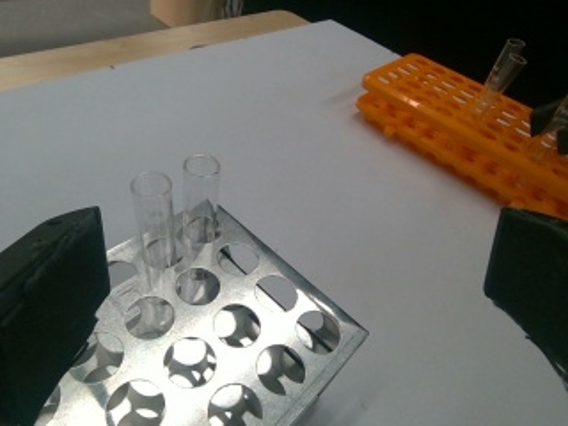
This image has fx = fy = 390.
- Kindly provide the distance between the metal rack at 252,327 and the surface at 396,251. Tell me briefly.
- Estimated: 18.0 centimeters.
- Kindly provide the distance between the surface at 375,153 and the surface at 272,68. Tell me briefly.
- Estimated: 18.1 centimeters.
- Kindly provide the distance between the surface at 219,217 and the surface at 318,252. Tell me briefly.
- Estimated: 11.4 centimeters.
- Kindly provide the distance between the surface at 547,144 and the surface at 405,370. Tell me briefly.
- Estimated: 26.9 centimeters.
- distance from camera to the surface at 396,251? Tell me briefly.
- Roughly 30.4 centimeters.
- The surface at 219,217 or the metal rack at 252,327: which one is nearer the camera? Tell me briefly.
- That's the metal rack at 252,327.
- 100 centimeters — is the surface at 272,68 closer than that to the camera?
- yes
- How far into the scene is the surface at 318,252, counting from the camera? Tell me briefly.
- That's 28.4 centimeters.
